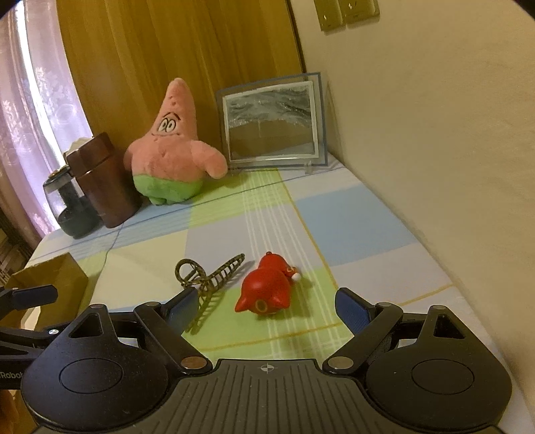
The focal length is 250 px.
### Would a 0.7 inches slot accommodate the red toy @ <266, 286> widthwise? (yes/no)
No

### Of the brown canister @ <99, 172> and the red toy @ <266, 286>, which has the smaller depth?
The red toy

